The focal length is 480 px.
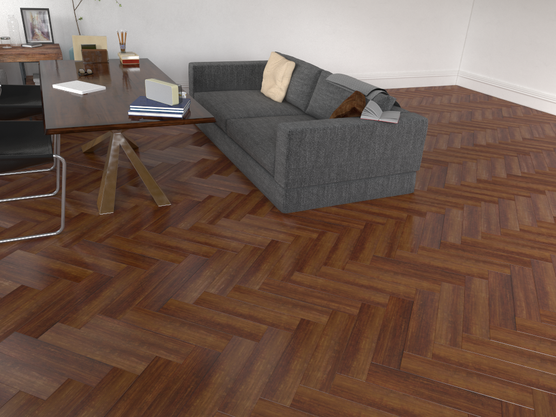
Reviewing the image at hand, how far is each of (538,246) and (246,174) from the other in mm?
2333

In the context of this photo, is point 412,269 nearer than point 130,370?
No

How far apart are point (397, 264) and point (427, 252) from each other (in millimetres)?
298

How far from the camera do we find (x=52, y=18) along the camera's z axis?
5466 millimetres

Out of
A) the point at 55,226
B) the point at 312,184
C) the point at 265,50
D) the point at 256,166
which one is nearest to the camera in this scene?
the point at 55,226

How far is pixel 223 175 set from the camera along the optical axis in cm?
422

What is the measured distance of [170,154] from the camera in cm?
460

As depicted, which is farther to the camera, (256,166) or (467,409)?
(256,166)

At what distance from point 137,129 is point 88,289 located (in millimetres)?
2949

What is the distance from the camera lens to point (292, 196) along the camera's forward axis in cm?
357

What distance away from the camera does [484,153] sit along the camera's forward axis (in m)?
5.11

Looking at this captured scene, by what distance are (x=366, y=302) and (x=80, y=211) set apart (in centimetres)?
214

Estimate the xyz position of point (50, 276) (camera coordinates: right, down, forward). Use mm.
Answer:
(-1302, 327, 2759)

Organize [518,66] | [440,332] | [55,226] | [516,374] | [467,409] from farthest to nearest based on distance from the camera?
[518,66], [55,226], [440,332], [516,374], [467,409]

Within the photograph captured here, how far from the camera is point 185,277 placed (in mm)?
2811

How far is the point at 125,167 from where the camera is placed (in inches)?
168

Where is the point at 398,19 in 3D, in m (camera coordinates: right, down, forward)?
(1.83, -3.04, 7.32)

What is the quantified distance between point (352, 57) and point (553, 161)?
11.2 ft

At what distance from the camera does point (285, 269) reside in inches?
116

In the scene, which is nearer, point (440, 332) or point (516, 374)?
point (516, 374)

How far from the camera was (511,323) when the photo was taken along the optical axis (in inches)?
102

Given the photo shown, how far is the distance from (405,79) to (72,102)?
19.5 feet

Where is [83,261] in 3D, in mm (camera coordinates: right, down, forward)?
(-1173, 259, 2902)
